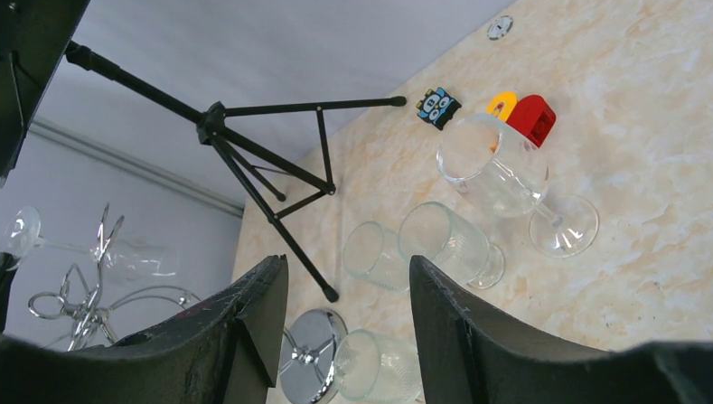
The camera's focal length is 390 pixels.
depth from camera for the surface at (350, 354)
Answer in inches. No need to be exact. Reply in plain English. -> The camera depth at the surface at (350, 354) is 15in.
Can you tell how far the surface at (63, 241) is from the camera in inches? No need to be exact. Reply in plain English. -> As far as I can tell, the surface at (63, 241) is 30in from the camera.
Which sits closer to the camera, the surface at (224, 276) or the surface at (477, 28), in this frame? Reply in plain English. -> The surface at (224, 276) and the surface at (477, 28) differ in depth, and the closer of them is the surface at (477, 28).
Give me the range from the camera to the surface at (527, 274). Answer in inches. No need to be exact. Reply in plain English. -> The distance from the camera to the surface at (527, 274) is 16in.
How far back from the lens is the surface at (213, 232) in inches? No need to be exact. Reply in plain English. -> The camera is separated from the surface at (213, 232) by 40in.
Could you estimate how far the surface at (164, 339) is from the camera in inches? No need to be exact. Reply in plain English. -> The range from the camera to the surface at (164, 339) is 3in.
Length of the straight line joining the surface at (213, 232) and the surface at (63, 241) in inches? No need to be exact. Reply in plain English. -> The straight-line distance between the surface at (213, 232) and the surface at (63, 241) is 13in.
How far is it from the surface at (224, 276) over to the surface at (477, 28) in inches? No need to be exact. Reply in plain English. -> From the surface at (224, 276) to the surface at (477, 28) it is 31in.
